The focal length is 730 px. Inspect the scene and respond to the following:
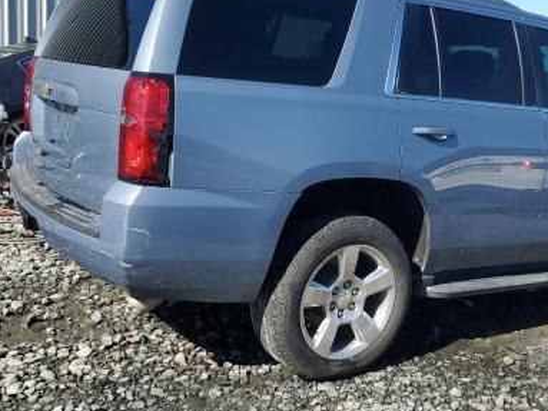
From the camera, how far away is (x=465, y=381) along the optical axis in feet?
11.9

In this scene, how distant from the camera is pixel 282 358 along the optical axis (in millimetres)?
3427

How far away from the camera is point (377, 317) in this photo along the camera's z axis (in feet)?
12.1

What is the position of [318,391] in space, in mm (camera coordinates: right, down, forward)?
(212, 878, 3480)

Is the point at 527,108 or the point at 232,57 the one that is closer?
the point at 232,57

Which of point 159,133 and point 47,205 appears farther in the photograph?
point 47,205

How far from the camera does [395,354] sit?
3.95 metres

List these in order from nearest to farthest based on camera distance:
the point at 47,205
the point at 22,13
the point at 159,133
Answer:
the point at 159,133
the point at 47,205
the point at 22,13

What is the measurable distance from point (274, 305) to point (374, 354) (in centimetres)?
65

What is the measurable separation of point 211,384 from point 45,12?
34.9 feet

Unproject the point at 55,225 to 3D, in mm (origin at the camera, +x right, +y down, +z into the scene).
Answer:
(-1000, 91, 3465)

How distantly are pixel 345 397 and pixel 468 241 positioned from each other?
1.05 m

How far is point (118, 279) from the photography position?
3.10m

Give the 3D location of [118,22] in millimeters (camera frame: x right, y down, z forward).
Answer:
(-701, -829, 3372)

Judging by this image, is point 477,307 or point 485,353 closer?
point 485,353

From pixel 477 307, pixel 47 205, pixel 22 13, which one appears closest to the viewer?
pixel 47 205

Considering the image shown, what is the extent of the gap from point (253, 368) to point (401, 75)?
1619 mm

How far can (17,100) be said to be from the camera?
28.2ft

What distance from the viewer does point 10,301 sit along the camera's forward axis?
4355 millimetres

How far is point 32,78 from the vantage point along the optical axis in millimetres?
4125

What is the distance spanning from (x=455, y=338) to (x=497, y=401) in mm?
802

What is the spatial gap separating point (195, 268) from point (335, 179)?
0.76m

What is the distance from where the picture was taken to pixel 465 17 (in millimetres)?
3898
